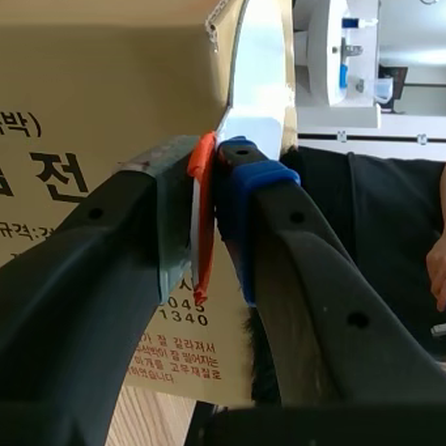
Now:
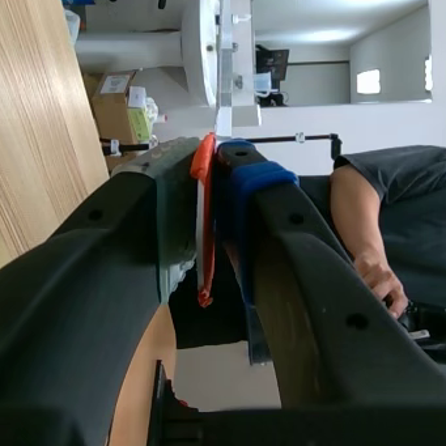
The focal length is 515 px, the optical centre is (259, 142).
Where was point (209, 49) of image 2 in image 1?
[334, 50]
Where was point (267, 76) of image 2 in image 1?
[389, 82]
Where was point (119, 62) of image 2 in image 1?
hidden
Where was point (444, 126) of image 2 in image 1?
out of view
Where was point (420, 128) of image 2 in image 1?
out of view
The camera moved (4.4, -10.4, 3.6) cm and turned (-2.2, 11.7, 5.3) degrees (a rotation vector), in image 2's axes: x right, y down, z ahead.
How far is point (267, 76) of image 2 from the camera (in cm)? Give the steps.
Match in image 1: (389, 82)
Lens distortion: small
Without the rotation = (389, 82) rotated by (2.2, -11.7, -5.3) degrees = (275, 57)
Shift in y = 57 − 76 = -19 px
Pixels from centre = 57 − 142 = -85 px
Depth = (focal length × move down − pixels from centre × move ahead) ÷ shift = (515 × (-10.4) − (-85) × 3.6) ÷ (-19) = (-5356 − (-306)) ÷ (-19) = -5050 ÷ (-19) = 265.8 cm
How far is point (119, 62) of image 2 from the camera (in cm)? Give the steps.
Match in image 1: hidden, so can't triangulate
Estimated depth ≈ 231.4 cm
